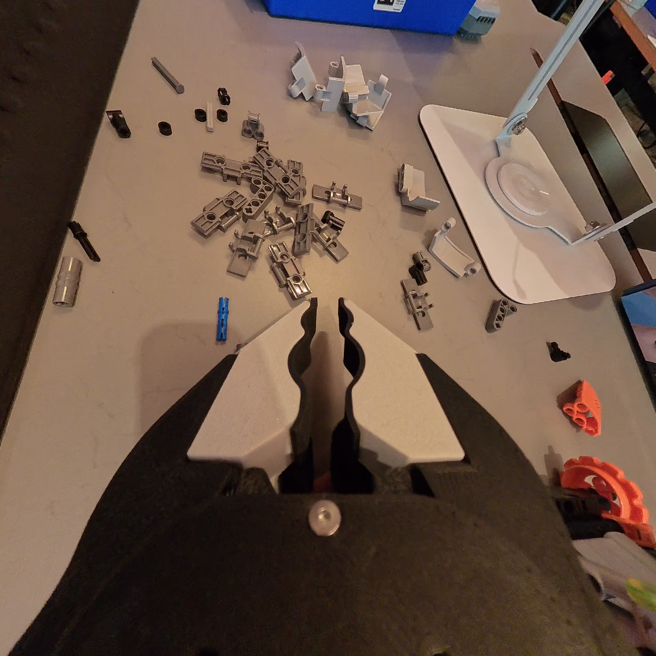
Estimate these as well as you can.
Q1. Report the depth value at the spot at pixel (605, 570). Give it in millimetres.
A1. Maybe 88 millimetres.

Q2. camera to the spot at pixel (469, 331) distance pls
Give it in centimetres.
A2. Its depth is about 20.0 centimetres.

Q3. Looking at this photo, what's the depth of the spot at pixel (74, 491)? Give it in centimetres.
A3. The spot at pixel (74, 491) sits about 11.1 centimetres away.

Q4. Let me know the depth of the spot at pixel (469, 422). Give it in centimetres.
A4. The depth is 7.2 centimetres.

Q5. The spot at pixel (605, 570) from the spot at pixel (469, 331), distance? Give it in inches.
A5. About 5.3 inches.

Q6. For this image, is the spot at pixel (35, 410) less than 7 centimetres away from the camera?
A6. No

